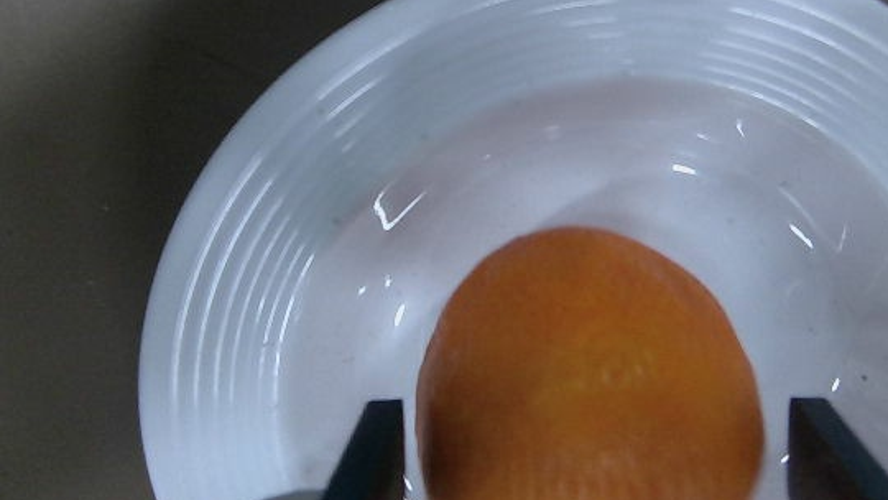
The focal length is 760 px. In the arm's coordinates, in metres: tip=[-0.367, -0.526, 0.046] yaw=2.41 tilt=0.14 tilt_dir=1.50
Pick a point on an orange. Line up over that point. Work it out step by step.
Orange: at (589, 405)
Going straight down, the gripper lands at: (558, 317)
Offset right in the image ≈ -0.004 m
Offset up in the image ≈ 0.023 m, ignoring height (the point only appears below the landing spot because of the viewpoint)
Image right, in the arm's axes = (cos(yaw), sin(yaw)) = (cos(2.41), sin(2.41)) = (-0.744, 0.668)
Image up, in the arm's axes = (-sin(yaw), cos(yaw)) = (-0.668, -0.744)
Move = offset right * image right + offset up * image up = -0.004 * (-0.744, 0.668) + 0.023 * (-0.668, -0.744) = (-0.012, -0.020) m
New position = tip + move = (-0.367, -0.526) + (-0.012, -0.020) = (-0.379, -0.546) m
Distance to move = sqrt((-0.012)^2 + (-0.020)^2) = 0.023 m
Lined up before moving (within 0.02 m)? 0.023 >= 0.02, so no
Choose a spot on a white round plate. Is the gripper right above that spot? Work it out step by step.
White round plate: at (707, 101)
Going straight down, the gripper lands at: (558, 317)
Offset right in the image ≈ 0.032 m
Offset up in the image ≈ 0.064 m
Image right, in the arm's axes = (cos(yaw), sin(yaw)) = (cos(2.41), sin(2.41)) = (-0.744, 0.668)
Image up, in the arm's axes = (-sin(yaw), cos(yaw)) = (-0.668, -0.744)
Move = offset right * image right + offset up * image up = 0.032 * (-0.744, 0.668) + 0.064 * (-0.668, -0.744) = (-0.067, -0.026) m
New position = tip + move = (-0.367, -0.526) + (-0.067, -0.026) = (-0.434, -0.552) m
Distance to move = sqrt((-0.067)^2 + (-0.026)^2) = 0.072 m
Lined up (within 0.02 m)? 0.072 >= 0.02, so no
